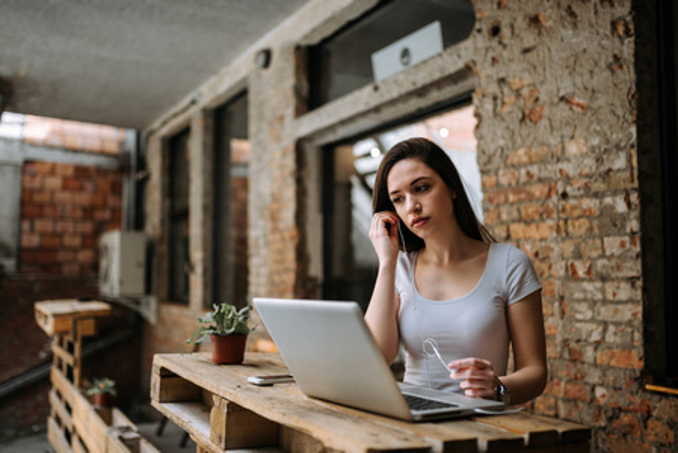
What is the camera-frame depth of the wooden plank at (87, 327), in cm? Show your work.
Opposite edges: (77, 327), (96, 327)
Physical size across the line of sight ≈ 14.1 cm
Apparent size = 96 − 77 = 19 px
Focal length ≈ 600 px
Distance = focal length × physical size / apparent size = 600 × 14.1 / 19 = 445.3 cm
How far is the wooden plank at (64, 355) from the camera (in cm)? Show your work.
Opposite edges: (50, 346), (75, 363)
Physical size across the line of sight ≈ 24.4 cm
Apparent size = √((75 − 50)² + (363 − 346)²) = 30 px
Distance = focal length × physical size / apparent size = 600 × 24.4 / 30 = 488.0 cm
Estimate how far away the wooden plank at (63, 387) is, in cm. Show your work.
Opposite edges: (51, 366), (72, 407)
Physical size across the line of sight ≈ 35.6 cm
Apparent size = √((72 − 51)² + (407 − 366)²) = 46 px
Distance = focal length × physical size / apparent size = 600 × 35.6 / 46 = 464.3 cm
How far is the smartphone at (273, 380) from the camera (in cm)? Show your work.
Opposite edges: (247, 381), (293, 379)
Physical size across the line of sight ≈ 12.2 cm
Apparent size = √((293 − 247)² + (381 − 379)²) = 46 px
Distance = focal length × physical size / apparent size = 600 × 12.2 / 46 = 159.1 cm
